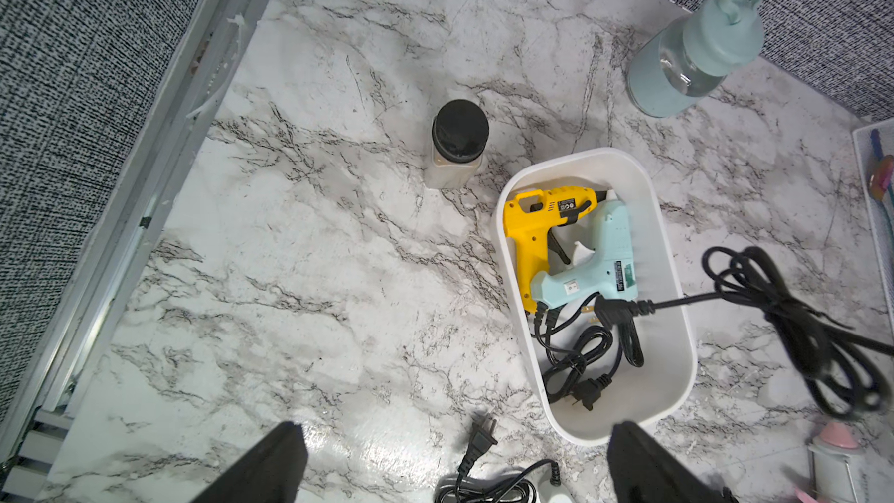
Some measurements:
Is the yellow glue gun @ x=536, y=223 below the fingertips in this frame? No.
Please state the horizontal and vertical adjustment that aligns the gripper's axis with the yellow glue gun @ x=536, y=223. The in-plane displacement from the gripper axis to the yellow glue gun @ x=536, y=223 amounts to 0.084 meters to the right and 0.040 meters down.
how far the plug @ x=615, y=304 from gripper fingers I'd put it at 0.277 meters.
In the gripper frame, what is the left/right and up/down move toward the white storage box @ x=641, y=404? The gripper should go 0.191 meters to the right and 0.196 meters down.
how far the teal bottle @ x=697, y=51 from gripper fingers I'd put it at 0.381 meters.
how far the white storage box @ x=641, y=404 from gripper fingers I'd put it at 0.324 meters.
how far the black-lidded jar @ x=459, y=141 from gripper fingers I'd put it at 0.199 meters.
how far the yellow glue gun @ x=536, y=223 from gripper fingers I'd put it at 0.260 meters.
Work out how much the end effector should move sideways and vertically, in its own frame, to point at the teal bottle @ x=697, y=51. The in-plane displacement from the gripper axis to the teal bottle @ x=697, y=51 amounts to 0.226 meters to the right and 0.101 meters up.
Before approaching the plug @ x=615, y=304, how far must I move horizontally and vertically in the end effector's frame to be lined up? Aligning the claw with the plug @ x=615, y=304 in the gripper frame takes 0.158 meters to the right and 0.103 meters down.
